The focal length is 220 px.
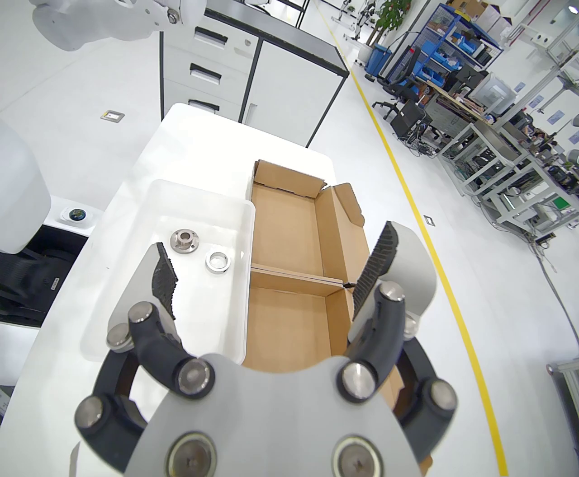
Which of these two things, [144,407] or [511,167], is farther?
[511,167]

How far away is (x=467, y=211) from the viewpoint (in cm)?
274.6

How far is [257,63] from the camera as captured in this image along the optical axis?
0.881m

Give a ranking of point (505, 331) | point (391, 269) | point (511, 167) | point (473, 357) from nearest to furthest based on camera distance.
point (391, 269), point (473, 357), point (505, 331), point (511, 167)

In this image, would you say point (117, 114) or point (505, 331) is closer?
point (117, 114)

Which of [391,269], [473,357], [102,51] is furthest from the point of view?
[102,51]

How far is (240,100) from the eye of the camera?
1001 millimetres

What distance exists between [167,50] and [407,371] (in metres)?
1.238

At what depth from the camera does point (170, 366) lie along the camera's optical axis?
6.4cm

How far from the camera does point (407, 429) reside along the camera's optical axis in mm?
57

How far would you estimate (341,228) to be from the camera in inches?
22.33

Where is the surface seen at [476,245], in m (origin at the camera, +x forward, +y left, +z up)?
(2.323, -2.246, -0.175)

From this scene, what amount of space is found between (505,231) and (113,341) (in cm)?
432.0

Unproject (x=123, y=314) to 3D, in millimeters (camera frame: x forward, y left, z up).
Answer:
(81, 57, -31)

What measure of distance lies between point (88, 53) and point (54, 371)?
278.4cm

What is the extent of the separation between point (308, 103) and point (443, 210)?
2404 mm

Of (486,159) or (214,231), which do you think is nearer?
(214,231)

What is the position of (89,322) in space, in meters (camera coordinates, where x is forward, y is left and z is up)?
(0.263, 0.232, -0.115)

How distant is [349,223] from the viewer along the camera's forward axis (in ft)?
2.469

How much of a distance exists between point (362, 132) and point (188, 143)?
292.3cm

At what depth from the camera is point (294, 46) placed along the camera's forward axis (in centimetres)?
83.6

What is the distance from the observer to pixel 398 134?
3.314m

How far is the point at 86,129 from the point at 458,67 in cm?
582.6
